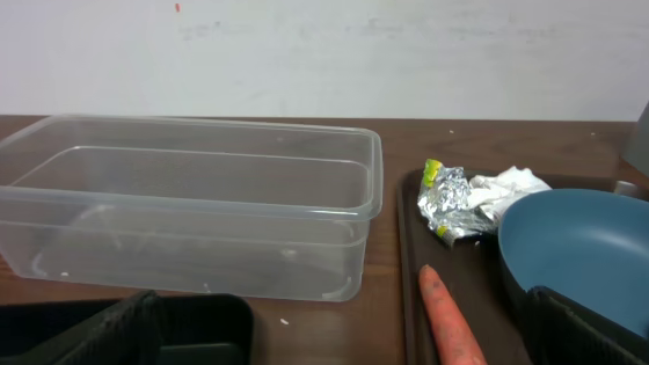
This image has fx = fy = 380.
[INFO] distance camera to the surface at x=146, y=274 (m): 0.308
[INFO] camera-to-surface at x=518, y=118 distance (m): 0.615
[INFO] camera-to-surface at x=173, y=121 distance (m): 0.368
[INFO] point-to-point distance the surface at x=511, y=245–the surface at x=28, y=202 (m): 0.373
[INFO] depth at the surface at x=190, y=224 (m): 0.267
[INFO] distance between the surface at x=146, y=274 and the surface at x=24, y=192 (m): 0.100
[INFO] distance camera to the surface at x=24, y=192 (m): 0.262
